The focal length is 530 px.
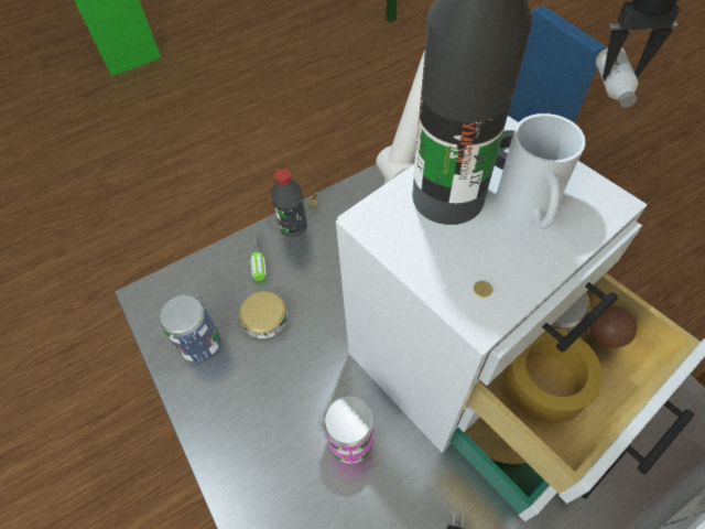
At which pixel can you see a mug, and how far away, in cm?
[538, 174], 55.0 cm

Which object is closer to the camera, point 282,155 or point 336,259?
point 336,259

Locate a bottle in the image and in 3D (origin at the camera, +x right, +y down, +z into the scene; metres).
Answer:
(289, 204), at (-0.121, -0.115, 1.011)

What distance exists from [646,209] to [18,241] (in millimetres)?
2468

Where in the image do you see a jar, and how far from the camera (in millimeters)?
(190, 327), 857 millimeters

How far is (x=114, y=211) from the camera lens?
2.16 meters

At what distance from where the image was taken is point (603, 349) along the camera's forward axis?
72.3 cm

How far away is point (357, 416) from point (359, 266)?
252mm

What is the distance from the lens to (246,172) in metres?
2.25

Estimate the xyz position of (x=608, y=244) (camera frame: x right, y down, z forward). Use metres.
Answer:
(0.297, -0.024, 0.614)

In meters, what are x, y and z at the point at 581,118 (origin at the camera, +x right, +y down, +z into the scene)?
(1.019, -0.651, 2.357)

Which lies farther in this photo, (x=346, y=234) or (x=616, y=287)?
(x=616, y=287)

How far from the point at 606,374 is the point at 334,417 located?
380 mm

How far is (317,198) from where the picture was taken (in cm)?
115.3

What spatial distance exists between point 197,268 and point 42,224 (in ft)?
4.70

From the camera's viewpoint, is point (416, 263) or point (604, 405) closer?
point (416, 263)

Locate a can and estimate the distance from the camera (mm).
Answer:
[263, 314], 960 mm

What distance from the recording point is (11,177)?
7.478 ft

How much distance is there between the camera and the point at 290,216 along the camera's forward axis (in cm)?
104.1

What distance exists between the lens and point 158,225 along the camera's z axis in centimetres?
210.7

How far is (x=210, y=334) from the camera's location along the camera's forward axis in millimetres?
913
